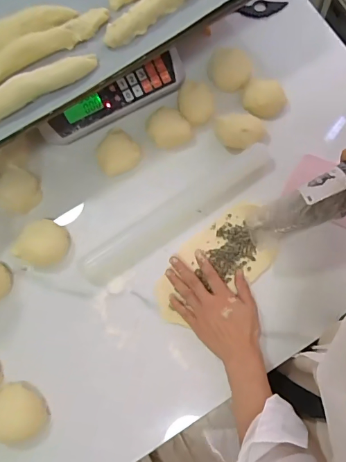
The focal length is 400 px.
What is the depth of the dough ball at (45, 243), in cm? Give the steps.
Endpoints: (13, 244), (70, 244)
Real size ≈ 8.0 cm
Size in pixels = 70 - 13 = 57 px
Depth = focal length · real size / size in pixels = 400 · 8.0 / 57 = 56.1 cm
